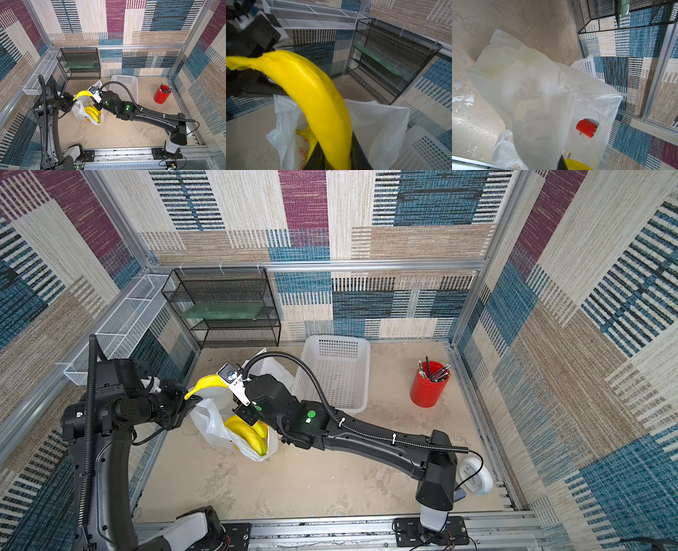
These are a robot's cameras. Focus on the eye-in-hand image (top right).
The range from the camera to pixel column 475, row 146 is 28.7 centimeters.
As far as I can tell, pixel column 498, row 156 is 20.2 centimeters from the camera.
The distance between the camera and pixel column 532, row 36 comes out to 36.7 centimeters.
